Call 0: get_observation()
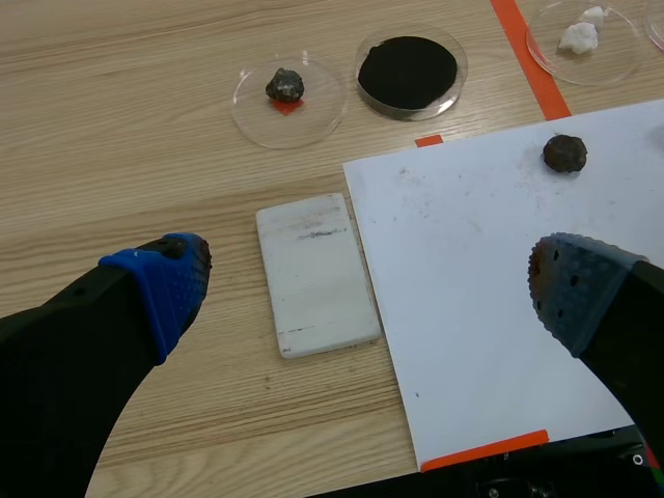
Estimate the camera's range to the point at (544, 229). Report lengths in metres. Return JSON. {"value_m": 0.275}
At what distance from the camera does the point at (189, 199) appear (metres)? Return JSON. {"value_m": 0.298}
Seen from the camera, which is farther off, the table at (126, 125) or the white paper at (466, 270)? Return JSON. {"value": "table"}
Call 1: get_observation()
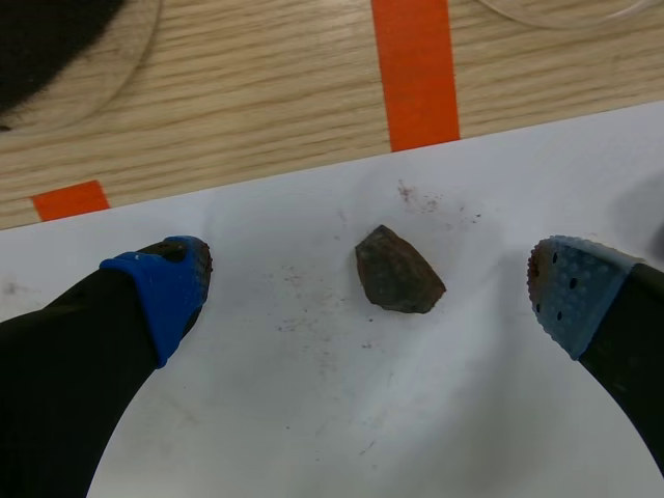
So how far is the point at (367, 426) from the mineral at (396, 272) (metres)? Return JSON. {"value_m": 0.063}
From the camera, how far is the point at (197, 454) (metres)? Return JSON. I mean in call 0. {"value_m": 0.238}
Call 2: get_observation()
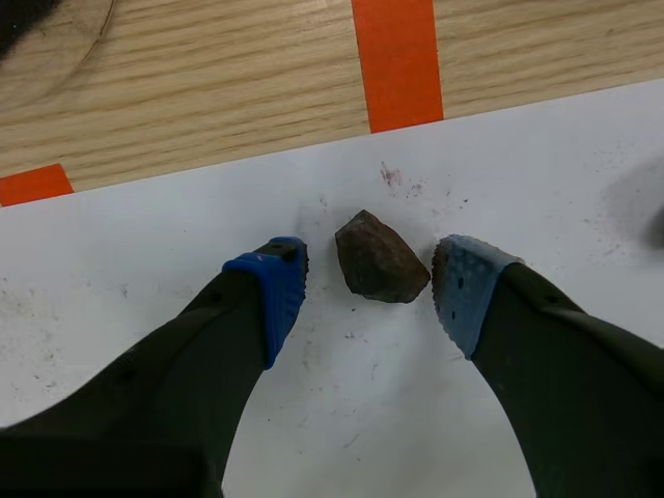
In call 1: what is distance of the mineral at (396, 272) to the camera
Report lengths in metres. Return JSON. {"value_m": 0.108}
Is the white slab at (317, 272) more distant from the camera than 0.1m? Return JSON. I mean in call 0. {"value": true}
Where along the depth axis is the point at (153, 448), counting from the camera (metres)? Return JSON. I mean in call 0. {"value_m": 0.241}
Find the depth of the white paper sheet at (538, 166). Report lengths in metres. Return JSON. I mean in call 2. {"value_m": 0.113}
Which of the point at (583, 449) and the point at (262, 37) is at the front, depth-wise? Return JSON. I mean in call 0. {"value": "point at (583, 449)"}
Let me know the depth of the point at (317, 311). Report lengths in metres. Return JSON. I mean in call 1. {"value_m": 0.127}
